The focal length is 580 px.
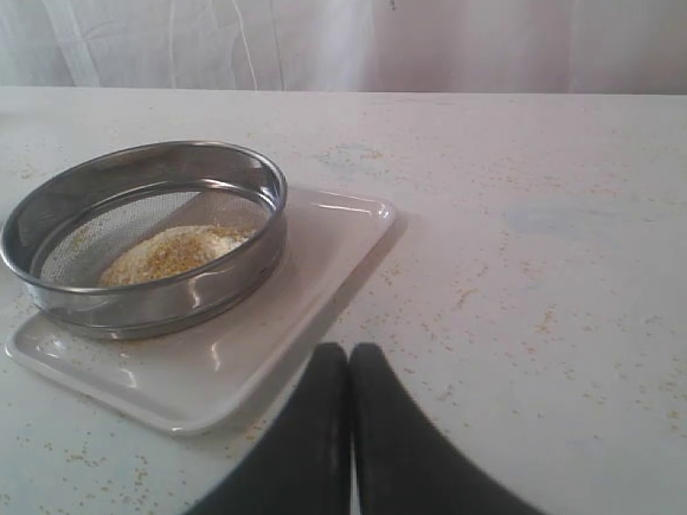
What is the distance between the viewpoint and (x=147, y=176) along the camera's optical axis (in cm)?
51.3

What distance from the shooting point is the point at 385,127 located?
25.14 inches

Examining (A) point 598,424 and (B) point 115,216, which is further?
(B) point 115,216

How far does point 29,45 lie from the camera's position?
1.007 meters

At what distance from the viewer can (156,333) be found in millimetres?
385

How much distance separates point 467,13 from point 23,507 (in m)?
0.647

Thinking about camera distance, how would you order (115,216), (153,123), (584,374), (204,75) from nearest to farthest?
1. (584,374)
2. (115,216)
3. (153,123)
4. (204,75)

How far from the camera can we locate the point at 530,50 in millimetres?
688

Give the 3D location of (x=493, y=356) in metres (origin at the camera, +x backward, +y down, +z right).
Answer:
(-0.348, 0.058, 0.088)

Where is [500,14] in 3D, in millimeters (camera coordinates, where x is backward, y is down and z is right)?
(-676, -283, 182)

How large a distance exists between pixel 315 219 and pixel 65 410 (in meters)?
0.234

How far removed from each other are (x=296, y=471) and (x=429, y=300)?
327 mm

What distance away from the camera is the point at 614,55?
66.0cm

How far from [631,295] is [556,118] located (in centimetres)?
28.6

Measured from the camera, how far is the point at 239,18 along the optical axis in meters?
0.817

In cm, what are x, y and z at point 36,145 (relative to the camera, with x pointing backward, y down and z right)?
(-71.4, -13.9, -37.8)

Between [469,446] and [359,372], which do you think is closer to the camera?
[359,372]

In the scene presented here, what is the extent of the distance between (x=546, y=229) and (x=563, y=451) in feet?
0.651

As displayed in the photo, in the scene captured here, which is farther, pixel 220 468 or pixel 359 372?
pixel 220 468

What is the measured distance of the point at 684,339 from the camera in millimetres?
344

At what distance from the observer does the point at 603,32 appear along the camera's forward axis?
649 mm

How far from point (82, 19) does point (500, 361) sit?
896 mm

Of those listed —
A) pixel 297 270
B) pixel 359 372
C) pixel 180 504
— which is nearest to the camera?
pixel 359 372
